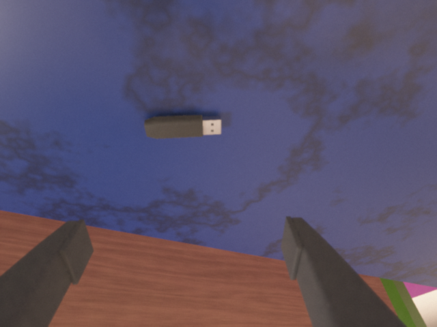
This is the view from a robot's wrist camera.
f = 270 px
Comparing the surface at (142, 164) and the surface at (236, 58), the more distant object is the surface at (142, 164).
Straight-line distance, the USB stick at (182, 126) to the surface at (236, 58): 5.3 centimetres.
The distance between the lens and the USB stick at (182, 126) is 17.3 centimetres.
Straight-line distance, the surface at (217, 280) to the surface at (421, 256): 45.7 centimetres.
